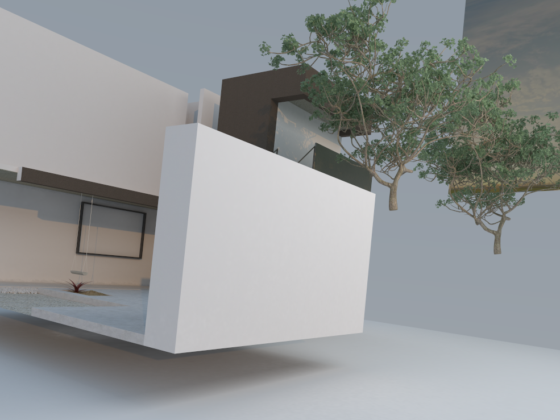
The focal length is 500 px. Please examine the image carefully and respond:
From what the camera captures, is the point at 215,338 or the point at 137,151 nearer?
the point at 215,338

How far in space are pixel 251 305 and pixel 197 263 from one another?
1.06m

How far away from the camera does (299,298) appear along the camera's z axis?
6.76 meters

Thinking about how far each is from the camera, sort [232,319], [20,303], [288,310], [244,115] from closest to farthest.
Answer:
[232,319]
[288,310]
[20,303]
[244,115]

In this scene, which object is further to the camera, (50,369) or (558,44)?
(558,44)

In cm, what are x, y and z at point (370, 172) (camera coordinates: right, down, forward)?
(191, -78, 1061)

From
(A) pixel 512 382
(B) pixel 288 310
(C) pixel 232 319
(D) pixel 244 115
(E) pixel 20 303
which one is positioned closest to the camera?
(C) pixel 232 319

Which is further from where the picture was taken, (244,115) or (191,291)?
(244,115)

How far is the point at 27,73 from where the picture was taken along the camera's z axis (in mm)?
11499

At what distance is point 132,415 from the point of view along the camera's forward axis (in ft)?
15.9

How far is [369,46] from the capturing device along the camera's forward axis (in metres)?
8.92

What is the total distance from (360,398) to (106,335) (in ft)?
10.8

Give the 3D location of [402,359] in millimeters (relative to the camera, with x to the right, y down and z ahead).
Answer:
(2458, 2985, 9804)

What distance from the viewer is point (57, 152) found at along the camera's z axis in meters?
12.0

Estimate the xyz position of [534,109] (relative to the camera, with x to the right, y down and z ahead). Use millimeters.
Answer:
(10088, -3961, 20268)

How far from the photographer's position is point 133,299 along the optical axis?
9038 millimetres

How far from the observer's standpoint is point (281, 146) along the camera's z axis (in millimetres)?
13219

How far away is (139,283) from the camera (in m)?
13.9

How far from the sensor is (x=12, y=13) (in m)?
11.3

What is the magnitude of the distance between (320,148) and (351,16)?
15.3ft

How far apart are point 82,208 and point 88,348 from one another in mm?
5285

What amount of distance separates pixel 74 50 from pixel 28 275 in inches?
215

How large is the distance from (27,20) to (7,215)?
4.32 metres
